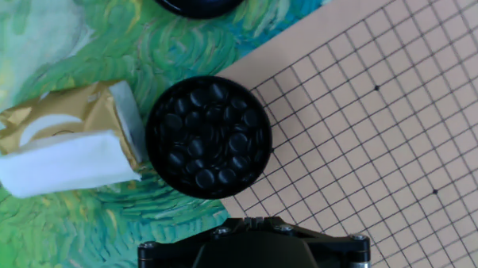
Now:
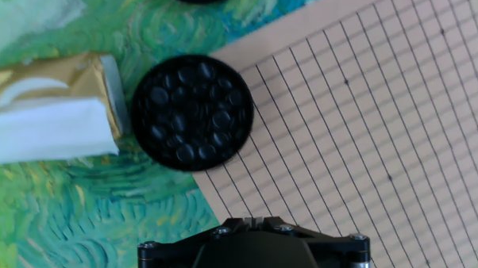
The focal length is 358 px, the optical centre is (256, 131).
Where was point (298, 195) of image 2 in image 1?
[330, 211]
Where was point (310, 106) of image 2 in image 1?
[336, 117]
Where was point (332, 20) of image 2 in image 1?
[354, 19]
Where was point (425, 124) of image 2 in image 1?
[474, 126]
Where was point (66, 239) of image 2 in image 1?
[104, 260]
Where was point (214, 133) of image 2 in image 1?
[233, 156]
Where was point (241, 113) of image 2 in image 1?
[259, 134]
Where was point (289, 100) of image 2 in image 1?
[312, 112]
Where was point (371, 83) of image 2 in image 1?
[406, 87]
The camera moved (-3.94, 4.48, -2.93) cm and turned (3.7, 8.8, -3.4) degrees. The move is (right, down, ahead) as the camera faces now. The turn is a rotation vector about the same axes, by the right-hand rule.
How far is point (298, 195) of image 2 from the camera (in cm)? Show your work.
Same point in image 1: (330, 211)
Lens distortion: small
With the camera's turn undone = (330, 211) rotated by (-3.7, -8.8, 3.4) degrees = (269, 237)
Shift in y = 237 - 195 = 42 px
Pixels from centre = 237 - 131 = 106 px
Depth = (focal length * move down - pixels from centre * move ahead) / shift = (358 * 4.48 - 106 * (-2.93)) / 42 = (1603.84 - (-310.58)) / 42 = 1914.42 / 42 = 45.6 cm
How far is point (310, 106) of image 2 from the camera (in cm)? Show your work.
Same point in image 1: (336, 117)
Lens distortion: small
With the camera's turn undone = (336, 117) rotated by (-3.7, -8.8, 3.4) degrees = (280, 143)
Shift in y = 143 - 106 = 37 px
Pixels from centre = 143 - 131 = 12 px
Depth = (focal length * move down - pixels from centre * move ahead) / shift = (358 * 4.48 - 12 * (-2.93)) / 37 = (1603.84 - (-35.16)) / 37 = 1639 / 37 = 44.3 cm
